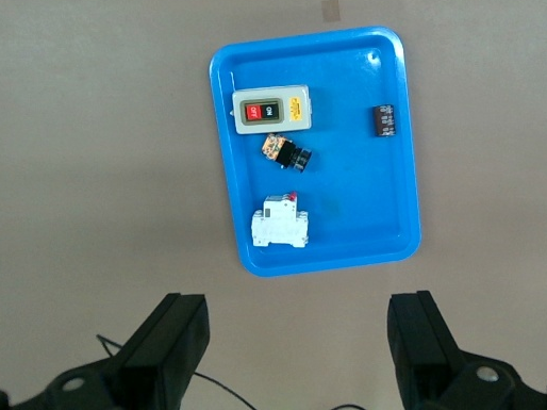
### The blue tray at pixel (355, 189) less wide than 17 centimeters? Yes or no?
No.

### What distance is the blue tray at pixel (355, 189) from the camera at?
61.3 centimeters.

